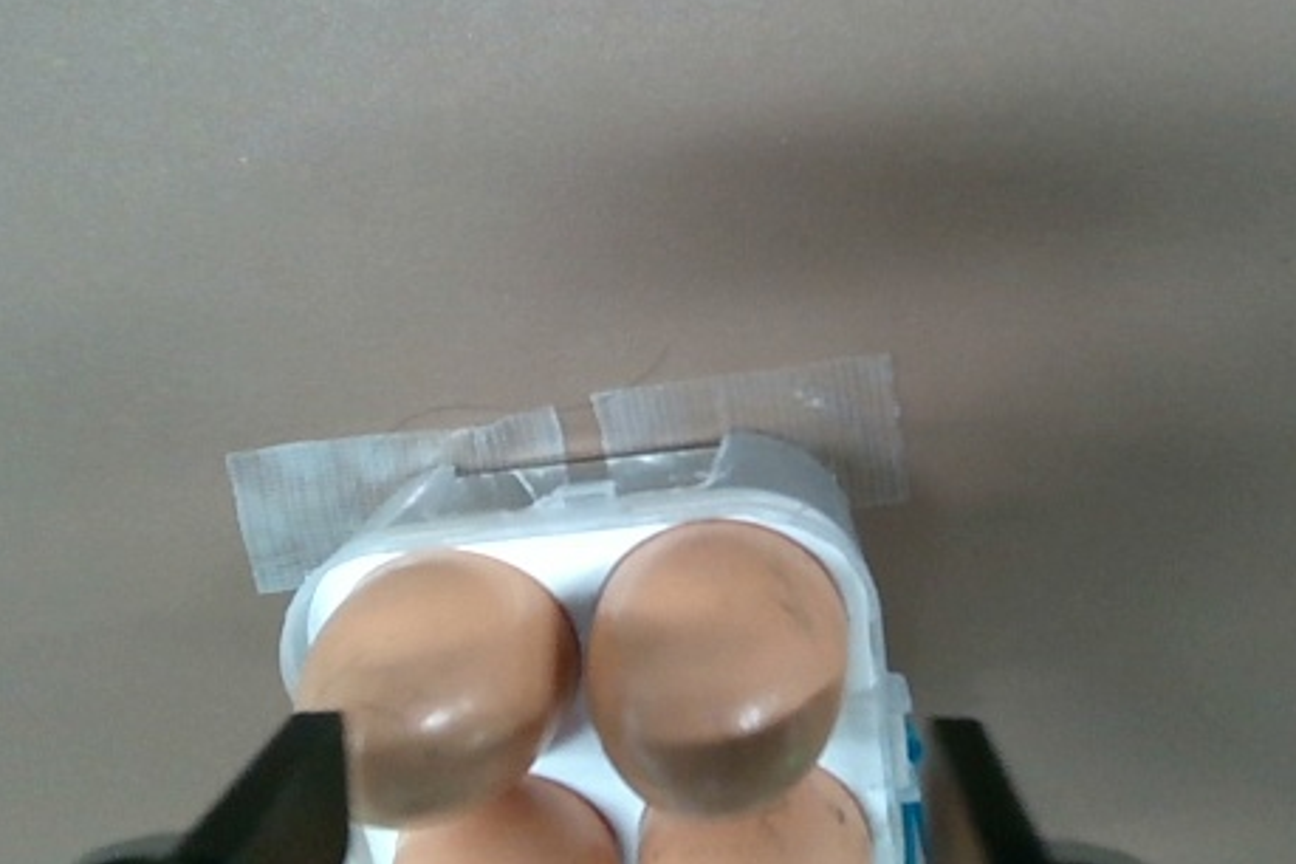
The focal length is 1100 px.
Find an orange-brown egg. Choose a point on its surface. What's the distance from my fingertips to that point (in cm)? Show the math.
Where the fingertips would meet: at (646, 752), depth ≈ 16.4 cm
Orange-brown egg: at (707, 662), depth ≈ 15.1 cm
Forward = object depth − fingertip depth = 15.1 − 16.4 = -1.3 cm
Right of the fingertips ≈ 0.9 cm
Down from the fingertips ≈ -1.7 cm
Total distance = √(forward² + right² + down²) = √((-1.3)² + 0.9² + (-1.7)²) = 2.3 cm
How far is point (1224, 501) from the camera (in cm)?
21.0
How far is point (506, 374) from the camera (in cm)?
20.9
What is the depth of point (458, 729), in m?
0.152
